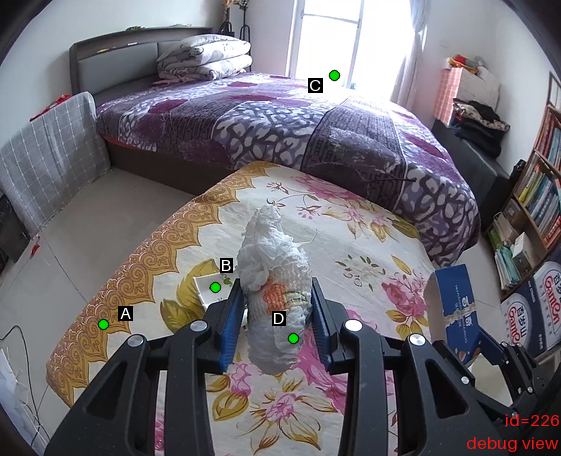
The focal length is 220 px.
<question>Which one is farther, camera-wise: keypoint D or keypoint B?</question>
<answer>keypoint B</answer>
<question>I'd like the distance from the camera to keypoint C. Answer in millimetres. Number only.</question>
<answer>1961</answer>
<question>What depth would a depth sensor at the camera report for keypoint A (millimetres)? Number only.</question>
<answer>222</answer>
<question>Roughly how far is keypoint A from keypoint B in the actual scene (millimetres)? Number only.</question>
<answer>195</answer>
